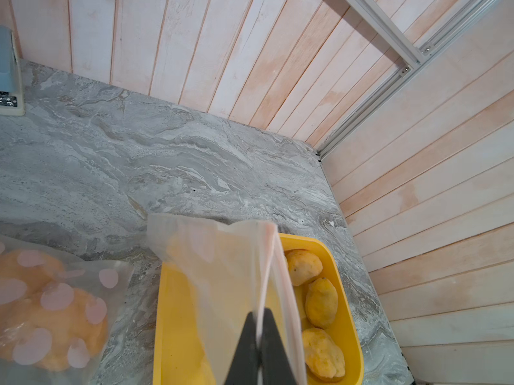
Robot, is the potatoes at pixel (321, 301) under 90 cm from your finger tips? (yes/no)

yes

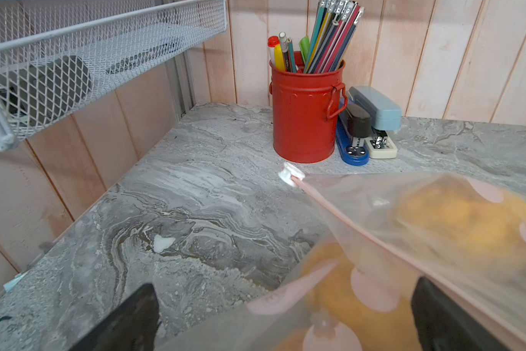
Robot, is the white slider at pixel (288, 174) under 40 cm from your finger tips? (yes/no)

yes

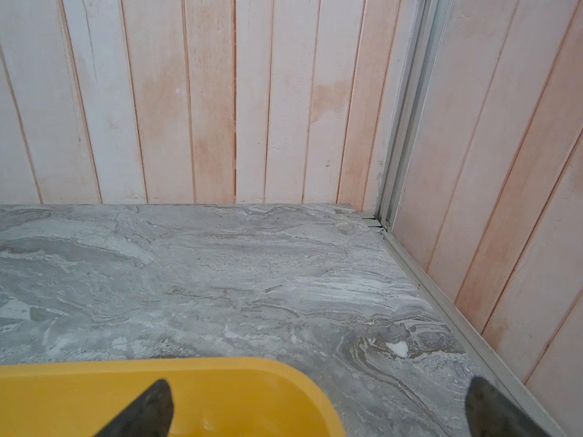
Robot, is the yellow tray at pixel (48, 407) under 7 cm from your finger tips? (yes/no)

no

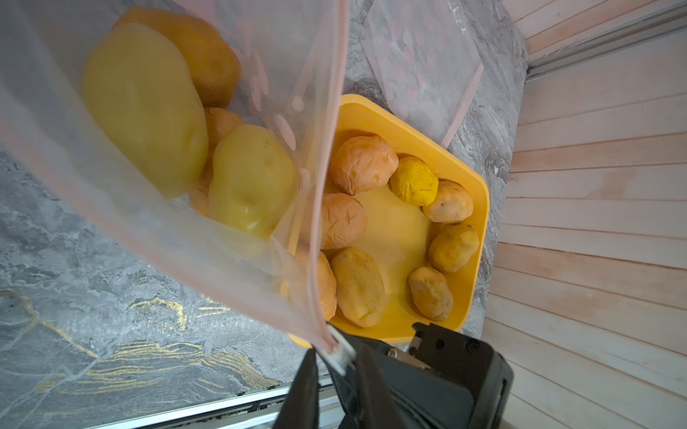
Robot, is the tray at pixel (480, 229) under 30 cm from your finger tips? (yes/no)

no

